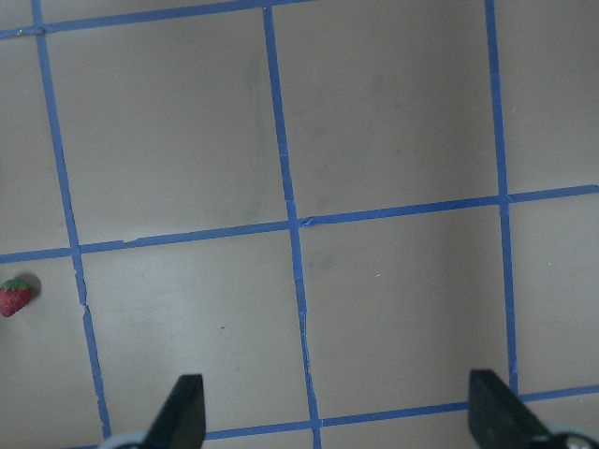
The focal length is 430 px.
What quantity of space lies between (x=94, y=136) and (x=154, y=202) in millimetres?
95

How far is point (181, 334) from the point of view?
0.491m

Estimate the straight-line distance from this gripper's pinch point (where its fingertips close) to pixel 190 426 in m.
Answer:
0.055

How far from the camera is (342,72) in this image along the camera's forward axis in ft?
1.525

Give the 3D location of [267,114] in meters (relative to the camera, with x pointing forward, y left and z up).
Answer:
(0.468, 0.036, 0.120)

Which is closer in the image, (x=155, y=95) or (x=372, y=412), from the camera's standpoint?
(x=155, y=95)

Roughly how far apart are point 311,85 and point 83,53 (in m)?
0.243

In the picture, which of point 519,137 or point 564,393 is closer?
point 519,137

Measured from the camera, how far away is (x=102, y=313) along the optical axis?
0.487 m

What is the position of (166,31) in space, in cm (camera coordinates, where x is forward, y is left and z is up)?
(45.7, 14.2, 20.5)

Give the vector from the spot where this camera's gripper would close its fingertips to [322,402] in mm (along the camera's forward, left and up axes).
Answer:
(342, -13, -147)

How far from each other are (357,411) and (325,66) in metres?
0.389

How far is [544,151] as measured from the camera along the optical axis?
18.76 inches

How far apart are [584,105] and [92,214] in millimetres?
551

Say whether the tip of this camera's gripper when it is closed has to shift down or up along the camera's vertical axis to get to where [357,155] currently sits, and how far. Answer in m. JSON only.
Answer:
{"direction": "up", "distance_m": 0.134}

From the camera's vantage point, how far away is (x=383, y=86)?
467mm

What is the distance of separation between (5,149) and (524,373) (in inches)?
24.95

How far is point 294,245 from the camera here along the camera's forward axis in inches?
19.04

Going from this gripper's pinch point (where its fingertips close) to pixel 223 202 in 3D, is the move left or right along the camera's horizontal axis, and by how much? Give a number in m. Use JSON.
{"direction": "left", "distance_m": 0.097}

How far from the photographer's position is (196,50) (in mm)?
460

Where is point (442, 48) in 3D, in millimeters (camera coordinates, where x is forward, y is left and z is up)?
(463, -151, 190)

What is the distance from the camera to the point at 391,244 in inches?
19.10

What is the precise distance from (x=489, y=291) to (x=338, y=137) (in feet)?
0.796

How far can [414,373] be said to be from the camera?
0.501 m
